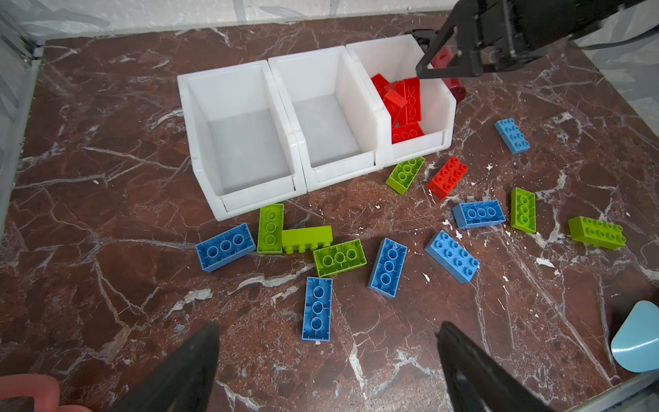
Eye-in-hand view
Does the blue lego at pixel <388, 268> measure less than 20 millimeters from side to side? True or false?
False
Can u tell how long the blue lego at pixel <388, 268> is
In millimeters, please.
Looks like 66 millimeters.
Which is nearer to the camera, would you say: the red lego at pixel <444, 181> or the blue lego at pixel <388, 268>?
The blue lego is closer.
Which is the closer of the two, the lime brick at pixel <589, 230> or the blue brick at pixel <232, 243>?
the blue brick
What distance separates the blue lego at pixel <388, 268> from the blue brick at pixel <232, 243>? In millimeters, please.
They're about 205 millimeters apart.
